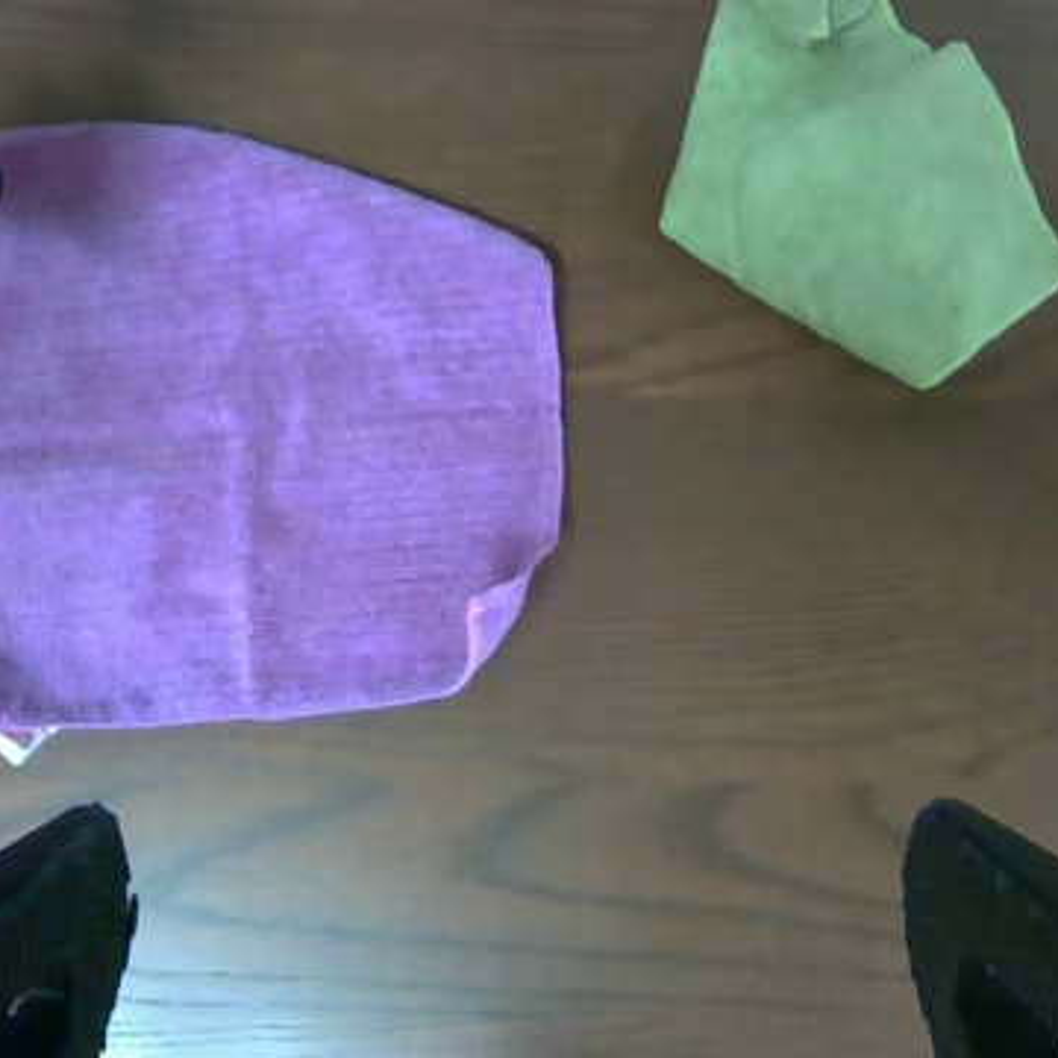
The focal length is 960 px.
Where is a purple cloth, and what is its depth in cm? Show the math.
Pixel: (254, 424)
Endpoints: (237, 717), (264, 148)
Apparent size = √((264 − 237)² + (717 − 148)²) = 570 px
Actual size ≈ 27.8 cm
Depth = focal length × actual size ÷ apparent size = 960 × 27.8 ÷ 570 = 46.8 cm
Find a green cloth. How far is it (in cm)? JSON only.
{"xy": [853, 201], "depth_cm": 44.7}
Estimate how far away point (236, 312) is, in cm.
46.3
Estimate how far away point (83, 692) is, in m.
0.423
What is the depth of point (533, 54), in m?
0.496
